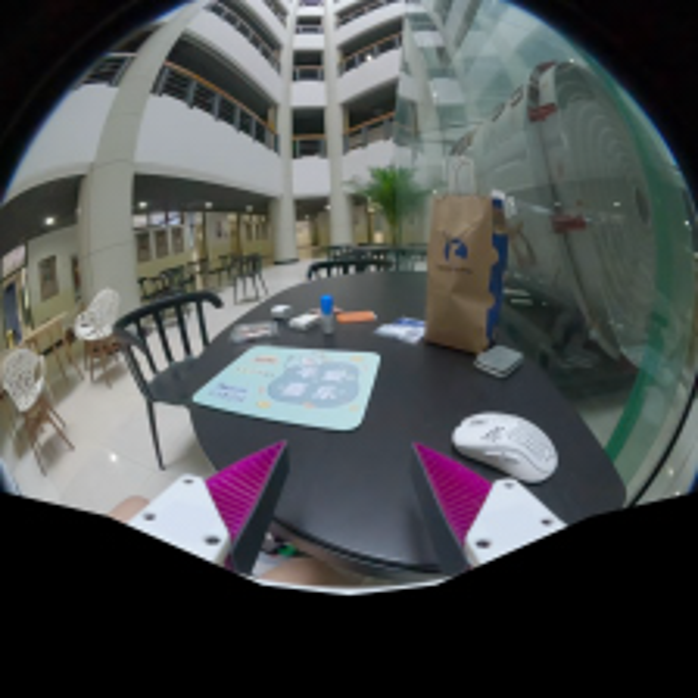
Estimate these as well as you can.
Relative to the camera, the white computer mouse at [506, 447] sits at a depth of 21.7 centimetres.
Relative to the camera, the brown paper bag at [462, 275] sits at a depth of 43.5 centimetres.
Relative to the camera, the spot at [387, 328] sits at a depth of 61.0 centimetres.
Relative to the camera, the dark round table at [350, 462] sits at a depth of 25.9 centimetres.
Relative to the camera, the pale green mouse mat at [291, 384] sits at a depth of 40.5 centimetres.
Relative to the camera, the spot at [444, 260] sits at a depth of 45.0 centimetres.
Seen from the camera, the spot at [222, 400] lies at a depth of 36.5 centimetres.
